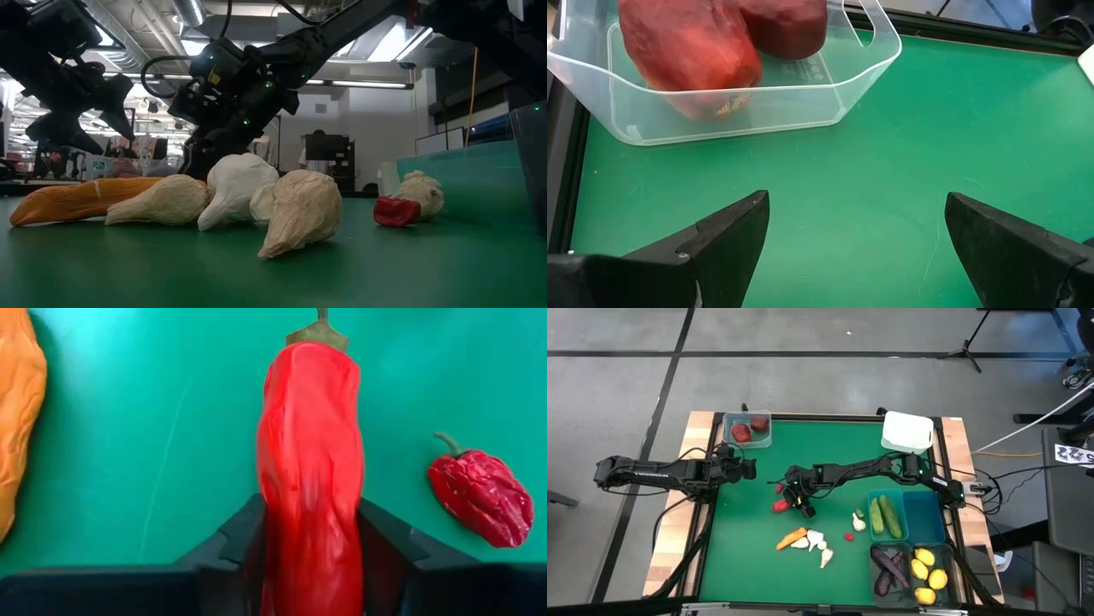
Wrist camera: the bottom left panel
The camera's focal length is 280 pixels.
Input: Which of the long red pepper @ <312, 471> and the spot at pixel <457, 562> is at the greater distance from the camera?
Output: the long red pepper @ <312, 471>
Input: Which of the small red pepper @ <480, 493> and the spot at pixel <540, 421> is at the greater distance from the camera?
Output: the spot at pixel <540, 421>
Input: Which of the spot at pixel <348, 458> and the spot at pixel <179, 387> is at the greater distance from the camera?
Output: the spot at pixel <179, 387>
